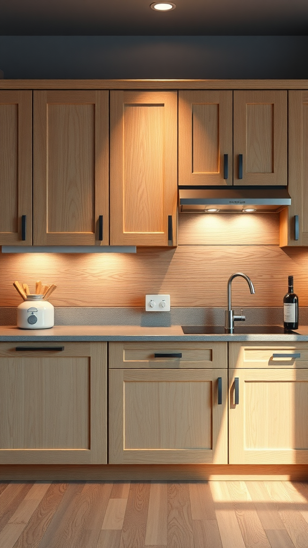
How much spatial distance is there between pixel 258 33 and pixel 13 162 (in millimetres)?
1822

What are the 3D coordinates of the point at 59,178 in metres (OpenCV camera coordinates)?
(-0.57, -0.58, 2.99)

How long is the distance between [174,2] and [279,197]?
4.24 feet

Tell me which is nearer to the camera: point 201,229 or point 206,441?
point 206,441

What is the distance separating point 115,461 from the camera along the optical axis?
8.95 ft

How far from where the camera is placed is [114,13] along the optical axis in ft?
9.89

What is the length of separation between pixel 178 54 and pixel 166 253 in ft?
4.37

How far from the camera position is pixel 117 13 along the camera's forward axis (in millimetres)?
3016

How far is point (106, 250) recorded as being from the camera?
3078 mm

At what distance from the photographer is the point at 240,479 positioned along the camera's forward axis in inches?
111

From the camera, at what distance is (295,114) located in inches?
117

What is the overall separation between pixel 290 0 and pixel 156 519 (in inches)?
114

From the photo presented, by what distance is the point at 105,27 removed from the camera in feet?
10.5

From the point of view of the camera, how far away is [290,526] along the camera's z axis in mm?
2268

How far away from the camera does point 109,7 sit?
2.94 meters

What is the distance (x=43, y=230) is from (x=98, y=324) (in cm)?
72

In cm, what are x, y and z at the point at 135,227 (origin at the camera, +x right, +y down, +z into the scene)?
(-11, -28, 299)

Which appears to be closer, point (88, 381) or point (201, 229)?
point (88, 381)

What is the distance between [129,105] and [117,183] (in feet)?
1.57

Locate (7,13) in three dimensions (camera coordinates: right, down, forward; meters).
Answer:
(-0.89, -1.59, 3.02)
